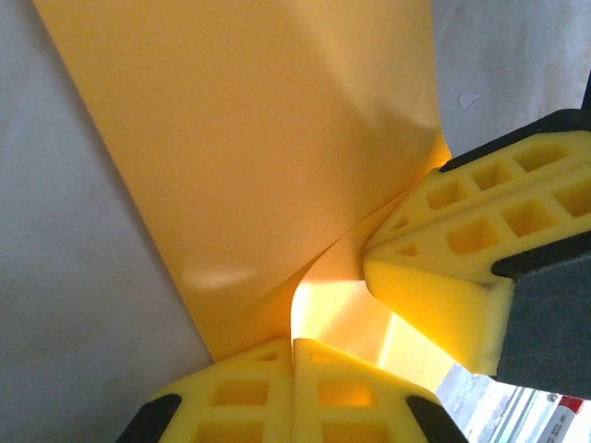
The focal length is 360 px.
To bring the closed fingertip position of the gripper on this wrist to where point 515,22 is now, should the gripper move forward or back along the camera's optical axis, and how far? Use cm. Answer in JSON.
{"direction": "forward", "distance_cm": 4.9}

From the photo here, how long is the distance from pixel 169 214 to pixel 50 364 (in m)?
0.032

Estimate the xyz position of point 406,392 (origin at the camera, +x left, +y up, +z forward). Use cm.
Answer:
(-2.1, -3.0, 6.5)

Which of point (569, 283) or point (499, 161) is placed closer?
point (569, 283)

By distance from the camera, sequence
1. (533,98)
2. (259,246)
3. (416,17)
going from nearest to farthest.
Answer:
(259,246) < (416,17) < (533,98)

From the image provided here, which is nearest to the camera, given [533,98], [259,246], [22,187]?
[22,187]

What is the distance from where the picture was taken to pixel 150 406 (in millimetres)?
61

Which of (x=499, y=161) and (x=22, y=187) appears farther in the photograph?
(x=499, y=161)

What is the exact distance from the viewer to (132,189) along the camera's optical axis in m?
0.063

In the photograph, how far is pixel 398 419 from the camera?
2.27 inches

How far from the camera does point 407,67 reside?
4.12 inches

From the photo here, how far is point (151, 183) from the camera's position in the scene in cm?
6.5

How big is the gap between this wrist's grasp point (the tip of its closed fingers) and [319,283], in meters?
0.020

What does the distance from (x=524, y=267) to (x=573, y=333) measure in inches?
0.87

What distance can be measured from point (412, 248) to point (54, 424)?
0.085 m

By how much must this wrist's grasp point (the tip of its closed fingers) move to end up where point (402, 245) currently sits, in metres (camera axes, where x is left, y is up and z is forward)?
(-0.029, 0.029, 0.003)

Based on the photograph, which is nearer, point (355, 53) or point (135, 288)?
point (135, 288)

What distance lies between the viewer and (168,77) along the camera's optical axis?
0.063 metres

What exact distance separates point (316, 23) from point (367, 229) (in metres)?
0.056

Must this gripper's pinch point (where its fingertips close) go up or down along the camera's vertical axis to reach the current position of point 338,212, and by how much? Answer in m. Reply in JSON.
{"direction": "up", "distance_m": 0.037}

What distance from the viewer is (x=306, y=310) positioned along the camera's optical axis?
9.6 cm

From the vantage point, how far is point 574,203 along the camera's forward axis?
3.21 inches

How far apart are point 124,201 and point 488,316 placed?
77mm

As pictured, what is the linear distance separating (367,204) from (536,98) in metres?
0.128

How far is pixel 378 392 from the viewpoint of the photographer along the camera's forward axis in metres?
0.066

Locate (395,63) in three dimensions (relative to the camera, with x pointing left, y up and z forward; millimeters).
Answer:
(-30, 45, 101)

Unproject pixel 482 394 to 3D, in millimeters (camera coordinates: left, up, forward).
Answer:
(-111, -98, 206)
